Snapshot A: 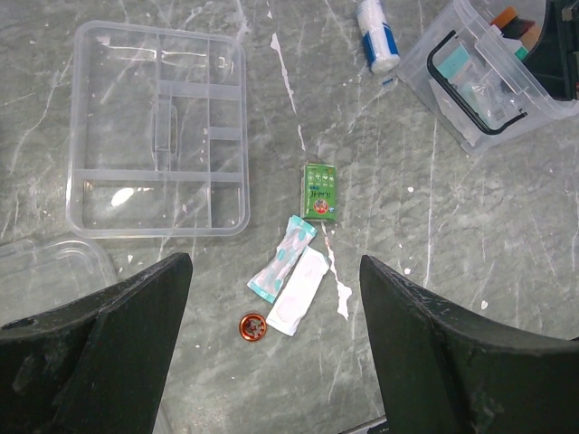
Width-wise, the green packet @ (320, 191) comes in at 3.5 centimeters.
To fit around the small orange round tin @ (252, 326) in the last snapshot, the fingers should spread 2.7 centimeters.
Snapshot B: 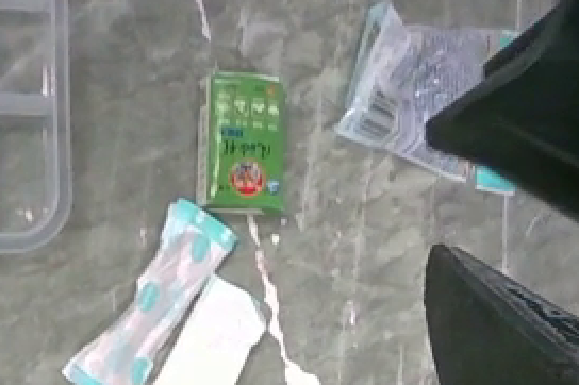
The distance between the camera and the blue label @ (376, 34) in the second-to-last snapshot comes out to 40.6 centimeters.
